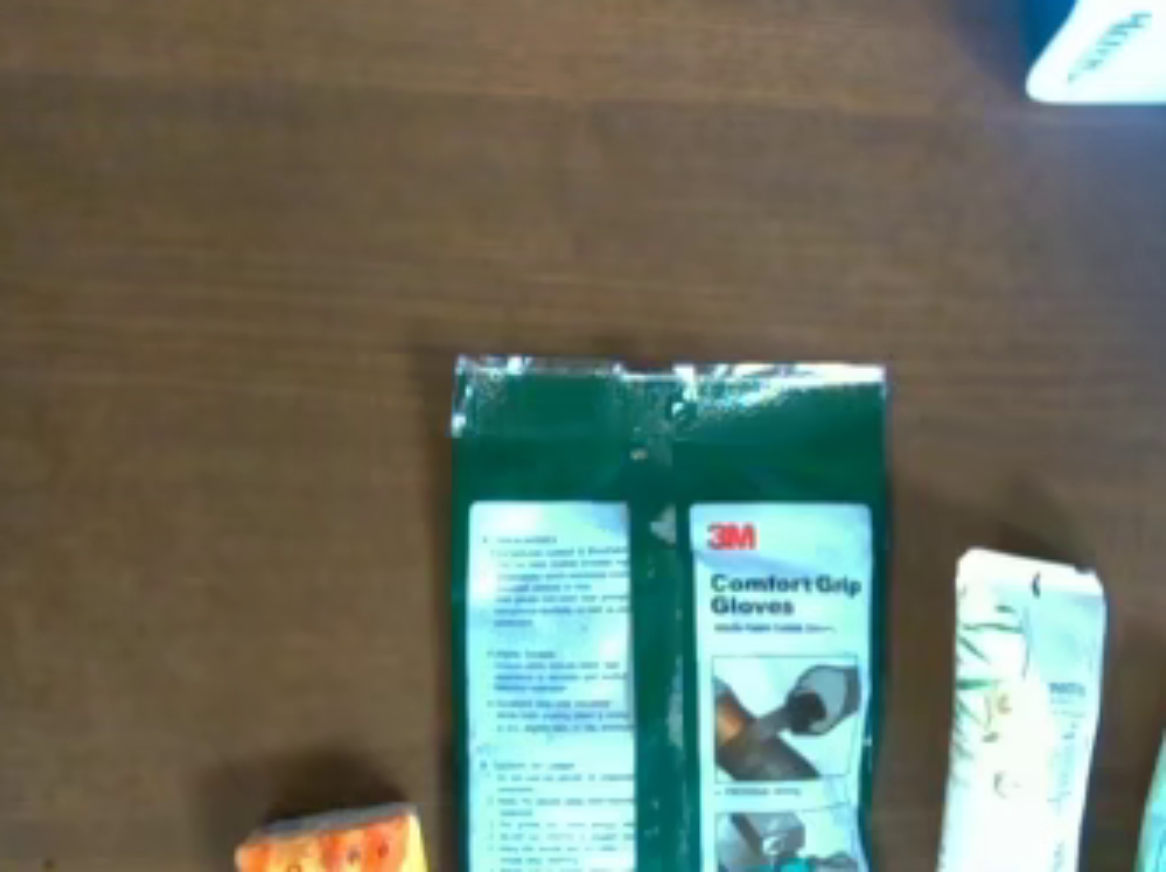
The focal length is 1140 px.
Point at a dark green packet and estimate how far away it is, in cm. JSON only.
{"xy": [667, 495], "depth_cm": 36.5}
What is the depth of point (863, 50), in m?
0.389
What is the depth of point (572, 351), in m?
0.373
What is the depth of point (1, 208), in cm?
35.5
